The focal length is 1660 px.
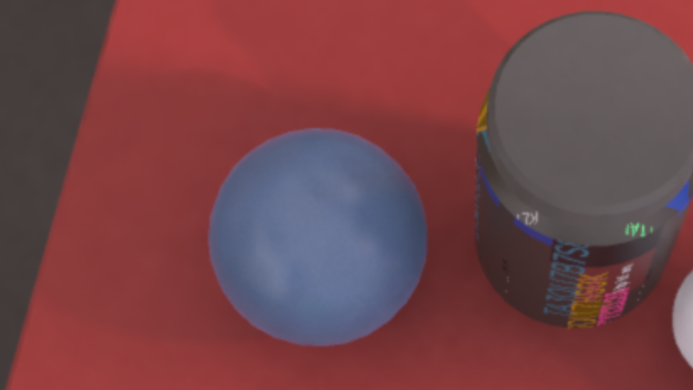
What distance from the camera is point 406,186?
0.498m

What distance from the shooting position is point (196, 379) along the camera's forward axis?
0.533 metres

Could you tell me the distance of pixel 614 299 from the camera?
0.499 m

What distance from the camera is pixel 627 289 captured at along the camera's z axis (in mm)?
494

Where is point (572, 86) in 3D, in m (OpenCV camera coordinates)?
(0.060, -0.029, 0.440)

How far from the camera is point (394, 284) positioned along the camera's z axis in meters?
0.490

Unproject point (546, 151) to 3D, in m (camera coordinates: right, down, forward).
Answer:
(0.053, -0.012, 0.434)

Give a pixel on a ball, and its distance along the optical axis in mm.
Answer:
(318,237), 477 mm

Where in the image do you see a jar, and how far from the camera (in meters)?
(587, 166), 0.432 meters

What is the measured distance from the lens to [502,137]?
17.18 inches

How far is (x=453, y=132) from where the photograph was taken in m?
0.556

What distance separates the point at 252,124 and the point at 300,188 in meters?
0.085

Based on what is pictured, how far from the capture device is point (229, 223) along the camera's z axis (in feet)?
1.609
